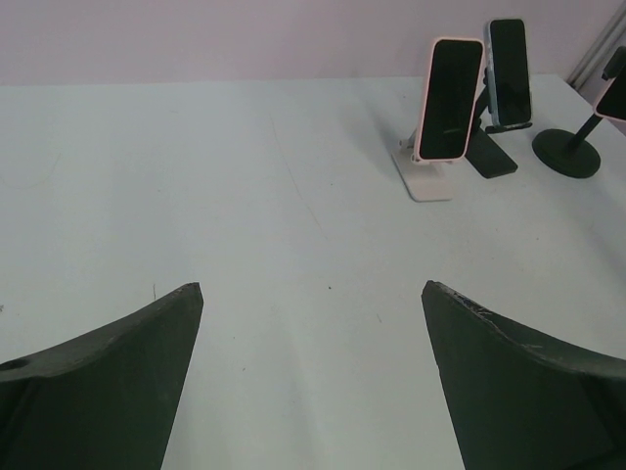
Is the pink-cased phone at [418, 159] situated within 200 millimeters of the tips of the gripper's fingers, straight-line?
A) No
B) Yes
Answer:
A
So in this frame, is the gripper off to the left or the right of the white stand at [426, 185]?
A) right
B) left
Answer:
B
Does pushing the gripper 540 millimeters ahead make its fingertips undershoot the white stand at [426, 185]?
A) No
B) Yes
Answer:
A
